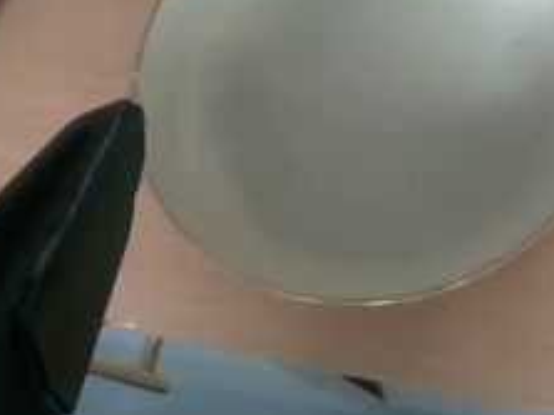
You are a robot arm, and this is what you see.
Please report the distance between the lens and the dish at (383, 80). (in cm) 29.0 centimetres
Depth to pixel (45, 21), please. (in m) 0.350 metres
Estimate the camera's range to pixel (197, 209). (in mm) 273 millimetres
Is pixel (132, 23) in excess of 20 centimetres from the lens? Yes
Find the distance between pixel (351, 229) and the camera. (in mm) 274 millimetres
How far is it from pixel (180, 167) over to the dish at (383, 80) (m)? 0.078 metres
